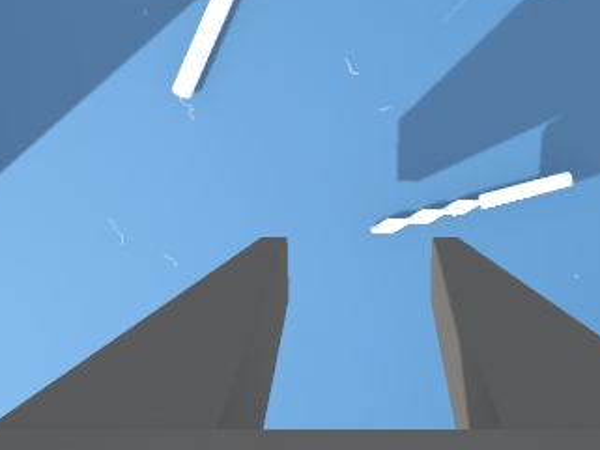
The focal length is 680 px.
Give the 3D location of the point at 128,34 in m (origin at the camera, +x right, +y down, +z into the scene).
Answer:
(-0.043, -0.048, 0.172)

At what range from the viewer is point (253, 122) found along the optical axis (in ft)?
0.577

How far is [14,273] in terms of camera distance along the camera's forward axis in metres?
0.198

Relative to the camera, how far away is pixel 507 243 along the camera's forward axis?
178 mm

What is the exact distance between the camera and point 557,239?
0.176m

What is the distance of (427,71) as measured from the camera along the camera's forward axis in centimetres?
16.6

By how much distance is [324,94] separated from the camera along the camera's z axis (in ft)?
0.562

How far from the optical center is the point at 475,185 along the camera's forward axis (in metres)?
0.174

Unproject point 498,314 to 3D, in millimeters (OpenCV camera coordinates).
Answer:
(31, 14, 105)

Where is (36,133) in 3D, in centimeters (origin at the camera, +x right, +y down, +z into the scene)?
(-6.9, -2.4, 18.4)

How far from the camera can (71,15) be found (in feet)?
0.566

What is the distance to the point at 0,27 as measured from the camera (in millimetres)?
176
